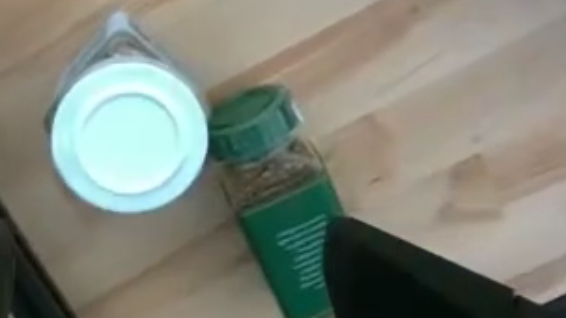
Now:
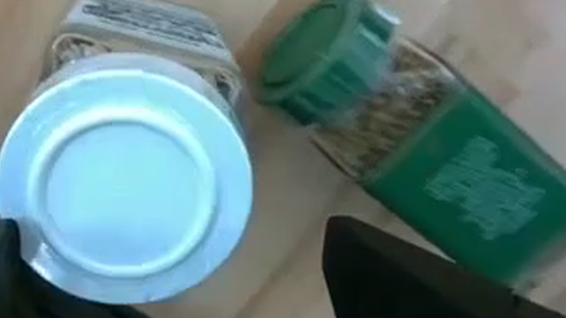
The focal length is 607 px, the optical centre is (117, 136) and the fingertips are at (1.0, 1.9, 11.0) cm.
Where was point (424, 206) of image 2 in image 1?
[271, 247]
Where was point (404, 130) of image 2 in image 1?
[278, 189]
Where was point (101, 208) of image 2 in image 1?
[114, 145]
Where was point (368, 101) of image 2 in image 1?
[264, 164]
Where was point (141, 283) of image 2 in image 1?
[112, 196]
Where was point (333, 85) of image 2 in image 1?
[247, 139]
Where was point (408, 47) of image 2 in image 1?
[302, 141]
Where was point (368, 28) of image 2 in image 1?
[283, 115]
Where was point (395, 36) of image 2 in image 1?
[297, 129]
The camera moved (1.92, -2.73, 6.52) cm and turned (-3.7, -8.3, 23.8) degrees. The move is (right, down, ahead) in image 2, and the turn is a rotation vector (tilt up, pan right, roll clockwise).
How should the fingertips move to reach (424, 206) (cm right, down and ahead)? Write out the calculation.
Match in image 1: (271, 247)
Lens distortion: small
With the camera's turn undone = (271, 247) rotated by (3.7, 8.3, -23.8) degrees = (391, 120)
Parallax in y = 120 − 206 = -86 px
Pixels from centre = 120 − 136 = -16 px
Depth = (focal length × move down − pixels from centre × move ahead) / parallax = (607 × (-2.73) − (-16) × 6.52) / (-86) = (-1657.11 − (-104.32)) / (-86) = -1552.79 / (-86) = 18.1 cm
Right of the camera = (x − centre x) × depth / focal length = (424 − 117) × 18.1 / 607 = 9.2 cm
Down from the camera = (y − centre y) × depth / focal length = (206 − 136) × 18.1 / 607 = 2.1 cm
From the fingertips = (right, down, depth) − fingertips = (9.2, 2.1, 18.1) − (1.0, 1.9, 11.0) = (8.2, 0.2, 7.1) cm
Between the fingers? no
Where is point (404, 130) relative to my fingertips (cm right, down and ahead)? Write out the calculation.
Match in image 1: (278, 189)
Lens distortion: small
With the camera's turn undone = (278, 189) rotated by (3.7, 8.3, -23.8) degrees = (374, 61)
Parallax in y = 61 − 130 = -69 px
Pixels from centre = 61 − 136 = -75 px
Depth = (focal length × move down − pixels from centre × move ahead) / parallax = (607 × (-2.73) − (-75) × 6.52) / (-69) = (-1657.11 − (-489)) / (-69) = -1168.11 / (-69) = 16.9 cm
Right of the camera = (x − centre x) × depth / focal length = (404 − 117) × 16.9 / 607 = 8.0 cm
Down from the camera = (y − centre y) × depth / focal length = (130 − 136) × 16.9 / 607 = -0.2 cm
From the fingertips = (right, down, depth) − fingertips = (8.0, -0.2, 16.9) − (1.0, 1.9, 11.0) = (7.0, -2.1, 5.9) cm
Between the fingers? no
